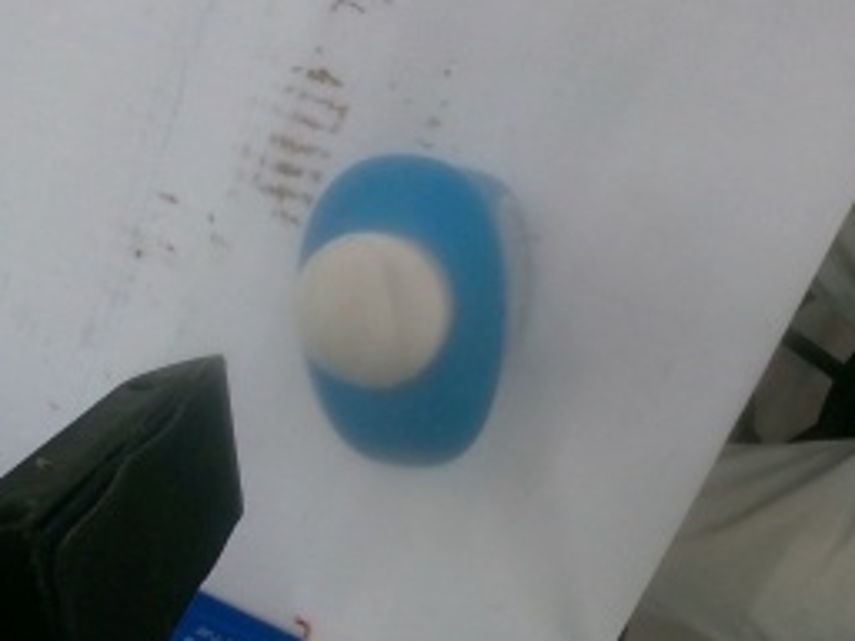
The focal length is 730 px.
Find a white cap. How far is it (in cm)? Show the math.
Location: (369, 295)
Opposite edges: (298, 284), (446, 334)
Span in the image = √((446 - 298)² + (334 - 284)²) = 156 px
Physical span ≈ 3.2 cm
Distance from the camera = focal length · physical span / span in the image = 730 · 3.2 / 156 = 15.0 cm
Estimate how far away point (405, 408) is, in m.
0.169
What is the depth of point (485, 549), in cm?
35.9
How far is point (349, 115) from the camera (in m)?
0.331
